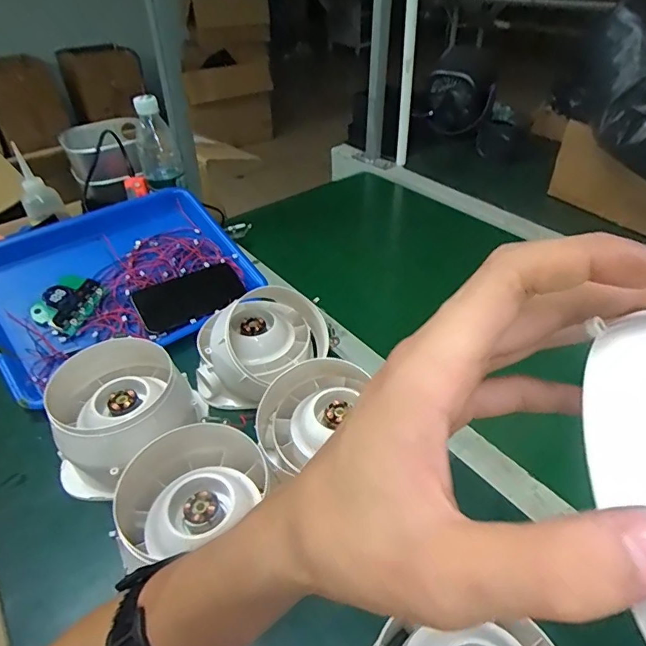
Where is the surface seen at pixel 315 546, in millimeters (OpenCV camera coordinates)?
(-2, 70, 147)

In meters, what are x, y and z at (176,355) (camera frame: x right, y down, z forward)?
(-0.182, 0.040, 0.581)

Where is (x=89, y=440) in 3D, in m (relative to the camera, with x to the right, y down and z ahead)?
(-0.197, 0.099, 0.393)

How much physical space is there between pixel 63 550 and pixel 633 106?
2.898ft

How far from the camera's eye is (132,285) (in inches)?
25.18

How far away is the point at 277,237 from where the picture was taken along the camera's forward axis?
0.853 metres

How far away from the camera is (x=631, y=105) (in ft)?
2.182

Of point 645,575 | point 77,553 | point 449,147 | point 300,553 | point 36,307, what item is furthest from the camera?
point 449,147

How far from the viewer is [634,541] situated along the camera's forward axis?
0.320 feet

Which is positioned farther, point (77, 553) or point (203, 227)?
point (203, 227)

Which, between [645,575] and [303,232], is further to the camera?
[303,232]

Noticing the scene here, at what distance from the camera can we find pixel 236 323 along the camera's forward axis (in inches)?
21.32

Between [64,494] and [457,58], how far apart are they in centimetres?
110.9

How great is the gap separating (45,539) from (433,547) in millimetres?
440

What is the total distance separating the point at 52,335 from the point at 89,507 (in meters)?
0.241

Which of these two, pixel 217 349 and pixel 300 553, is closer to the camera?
pixel 300 553

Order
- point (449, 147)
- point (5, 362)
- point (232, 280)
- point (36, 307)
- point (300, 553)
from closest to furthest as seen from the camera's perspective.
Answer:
point (300, 553), point (5, 362), point (36, 307), point (232, 280), point (449, 147)

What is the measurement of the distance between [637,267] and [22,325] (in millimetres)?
642

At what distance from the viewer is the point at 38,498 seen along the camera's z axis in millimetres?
441

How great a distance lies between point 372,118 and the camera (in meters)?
1.011

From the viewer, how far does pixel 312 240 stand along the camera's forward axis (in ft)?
2.942

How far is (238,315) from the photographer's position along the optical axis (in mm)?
539

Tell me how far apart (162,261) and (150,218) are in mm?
84
